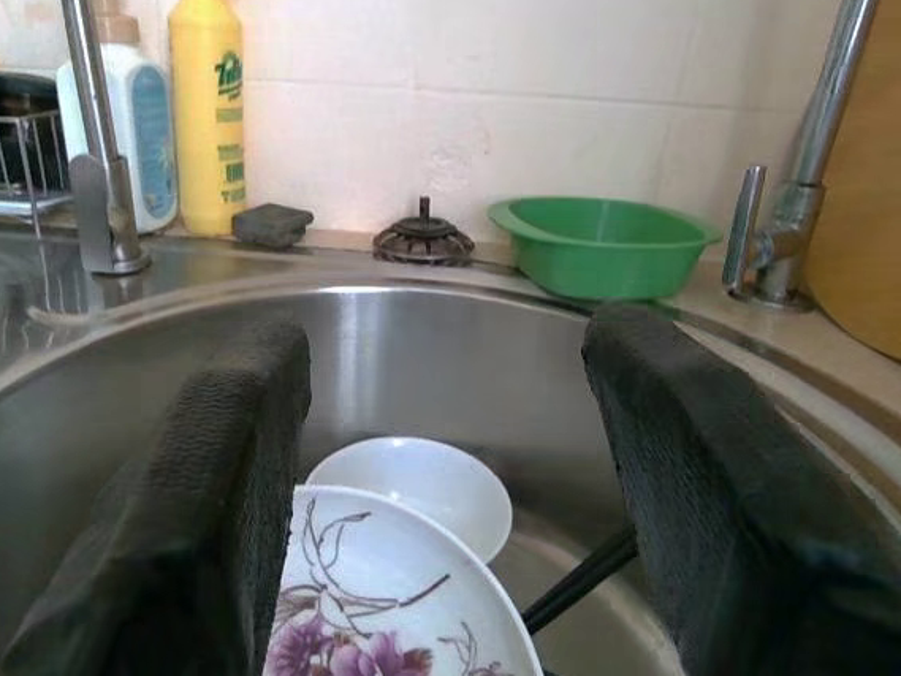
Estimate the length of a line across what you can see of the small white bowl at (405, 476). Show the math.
Actual size ≈ 11.8 cm
Edge pixels: (343, 448), (511, 523)
Apparent size = √((511 − 343)² + (523 − 448)²) = 184 px
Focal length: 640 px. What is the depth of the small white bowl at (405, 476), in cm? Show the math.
Distance from the camera = focal length × actual size / apparent size = 640 × 11.8 / 184 = 41.0 cm
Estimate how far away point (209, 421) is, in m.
0.066
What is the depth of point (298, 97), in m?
0.506
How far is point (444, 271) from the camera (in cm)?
46.5
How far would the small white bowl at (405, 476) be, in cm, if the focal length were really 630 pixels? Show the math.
Distance from the camera = focal length × actual size / apparent size = 630 × 11.8 / 184 = 40.4 cm
